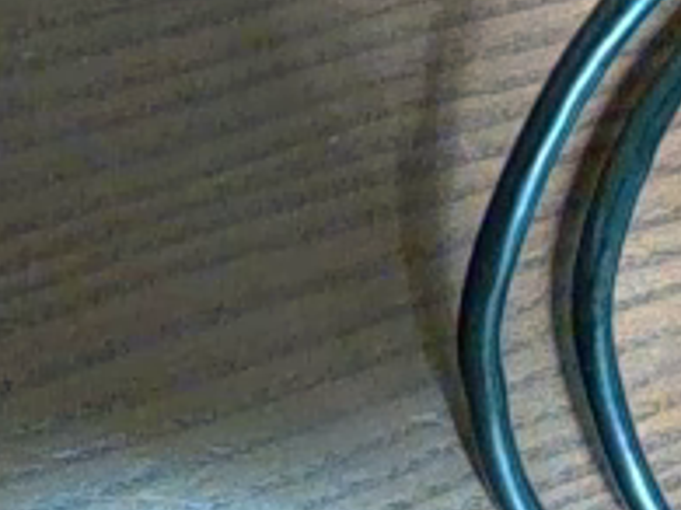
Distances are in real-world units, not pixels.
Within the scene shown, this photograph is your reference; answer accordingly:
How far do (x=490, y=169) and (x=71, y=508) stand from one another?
0.200ft

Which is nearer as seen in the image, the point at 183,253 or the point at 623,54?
the point at 183,253

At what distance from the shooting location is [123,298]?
0.118 meters

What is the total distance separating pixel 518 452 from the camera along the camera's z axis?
0.454 ft

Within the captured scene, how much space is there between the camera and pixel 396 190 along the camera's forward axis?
0.426 ft

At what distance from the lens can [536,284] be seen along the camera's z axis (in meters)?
0.138

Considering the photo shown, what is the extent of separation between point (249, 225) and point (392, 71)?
0.024 metres

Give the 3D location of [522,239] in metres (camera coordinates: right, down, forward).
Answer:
(0.020, -0.002, 0.131)

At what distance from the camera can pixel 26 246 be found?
4.48 inches

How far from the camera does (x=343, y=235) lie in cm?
12.8

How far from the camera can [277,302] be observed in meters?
0.125

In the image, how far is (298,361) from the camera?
0.127 meters

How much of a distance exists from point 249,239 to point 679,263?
5.7 centimetres

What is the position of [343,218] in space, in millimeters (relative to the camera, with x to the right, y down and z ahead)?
(0, -4, 128)

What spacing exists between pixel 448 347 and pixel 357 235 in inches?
0.69

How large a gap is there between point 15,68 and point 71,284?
0.074ft

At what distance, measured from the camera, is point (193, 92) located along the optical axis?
120mm

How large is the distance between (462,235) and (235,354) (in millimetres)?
30

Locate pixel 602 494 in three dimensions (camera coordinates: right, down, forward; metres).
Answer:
(0.032, 0.030, 0.144)
